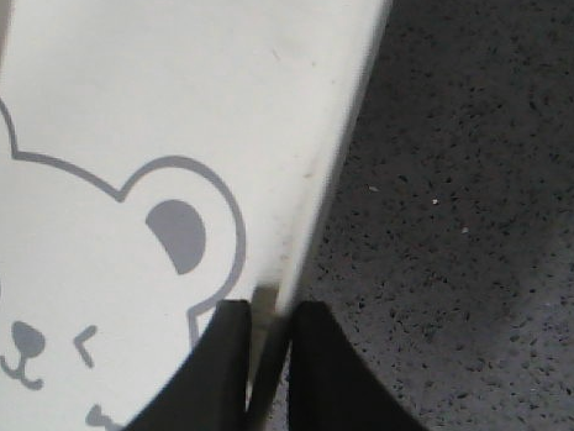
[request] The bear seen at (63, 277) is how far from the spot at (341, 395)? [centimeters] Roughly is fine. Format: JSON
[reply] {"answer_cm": 9}
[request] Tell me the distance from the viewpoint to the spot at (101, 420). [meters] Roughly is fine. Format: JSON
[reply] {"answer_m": 0.15}
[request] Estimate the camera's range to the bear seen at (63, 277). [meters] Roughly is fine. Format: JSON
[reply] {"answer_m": 0.15}
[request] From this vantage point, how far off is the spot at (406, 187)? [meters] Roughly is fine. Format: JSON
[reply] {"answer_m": 0.25}
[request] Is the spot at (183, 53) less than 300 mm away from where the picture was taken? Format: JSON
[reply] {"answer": true}
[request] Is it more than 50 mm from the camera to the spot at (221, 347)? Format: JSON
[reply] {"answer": true}
